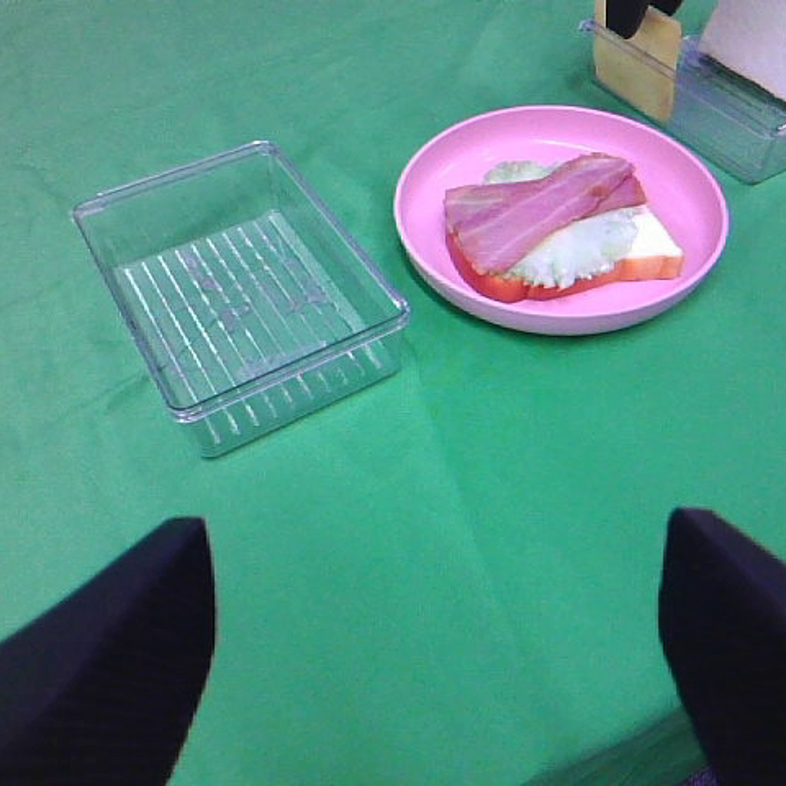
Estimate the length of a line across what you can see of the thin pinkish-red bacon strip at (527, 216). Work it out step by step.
Real span ~ 12.9 cm
Edge pixels: (449, 237), (641, 188)
Span in the image = sqrt((641 - 449)**2 + (237 - 188)**2) = 198 px
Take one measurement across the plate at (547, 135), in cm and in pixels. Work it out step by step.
Real span ~ 20.8 cm
Edge pixels: (395, 219), (727, 219)
Span in the image = 727 - 395 = 332 px
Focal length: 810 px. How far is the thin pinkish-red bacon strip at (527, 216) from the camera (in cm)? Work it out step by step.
Depth = focal length * real span / span in the image = 810 * 12.9 / 198 = 52.8 cm
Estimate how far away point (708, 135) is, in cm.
59.0
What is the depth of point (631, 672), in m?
0.35
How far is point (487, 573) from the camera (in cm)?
38.4
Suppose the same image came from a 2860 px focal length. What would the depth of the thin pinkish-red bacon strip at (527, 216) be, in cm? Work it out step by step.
Depth = focal length * real span / span in the image = 2860 * 12.9 / 198 = 186.3 cm
